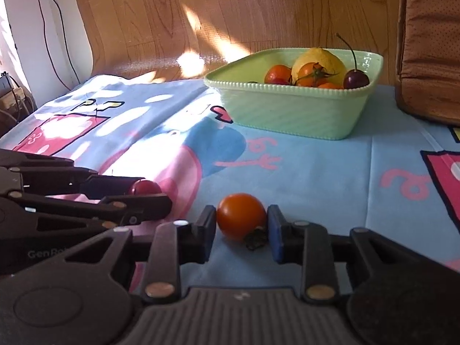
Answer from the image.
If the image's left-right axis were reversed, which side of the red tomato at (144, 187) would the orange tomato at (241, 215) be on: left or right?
left
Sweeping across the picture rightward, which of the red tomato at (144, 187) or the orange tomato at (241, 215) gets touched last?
the orange tomato
